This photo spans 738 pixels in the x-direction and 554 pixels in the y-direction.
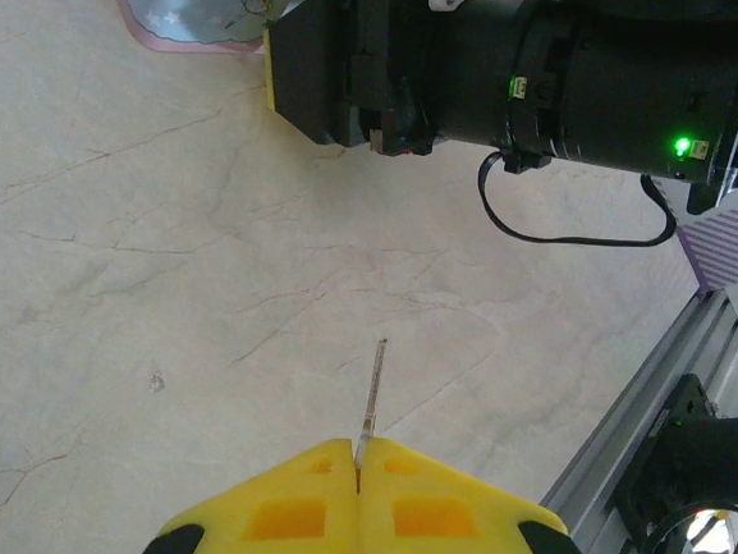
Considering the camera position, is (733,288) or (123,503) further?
(733,288)

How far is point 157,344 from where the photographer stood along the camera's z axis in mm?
190

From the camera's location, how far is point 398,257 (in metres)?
0.29

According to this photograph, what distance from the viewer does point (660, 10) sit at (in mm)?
132

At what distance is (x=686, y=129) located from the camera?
149 mm

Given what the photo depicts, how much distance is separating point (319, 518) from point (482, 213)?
0.998ft

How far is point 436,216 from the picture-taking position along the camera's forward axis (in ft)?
1.04

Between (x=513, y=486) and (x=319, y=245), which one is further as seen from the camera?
(x=513, y=486)

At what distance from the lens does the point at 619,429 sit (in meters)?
0.38

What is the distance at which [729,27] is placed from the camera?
5.35 inches

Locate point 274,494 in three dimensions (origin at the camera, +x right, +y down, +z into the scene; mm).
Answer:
(-14, 31, 71)

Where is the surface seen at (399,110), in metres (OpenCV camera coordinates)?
(0.012, -0.064, 0.195)

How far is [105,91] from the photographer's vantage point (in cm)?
20.5

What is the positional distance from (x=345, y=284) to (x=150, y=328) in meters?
0.10

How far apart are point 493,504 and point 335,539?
0.87 inches

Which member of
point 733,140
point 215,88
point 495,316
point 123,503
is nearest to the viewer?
point 733,140

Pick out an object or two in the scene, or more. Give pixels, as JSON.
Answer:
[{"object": "key", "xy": [374, 389]}]

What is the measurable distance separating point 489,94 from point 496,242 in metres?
0.18
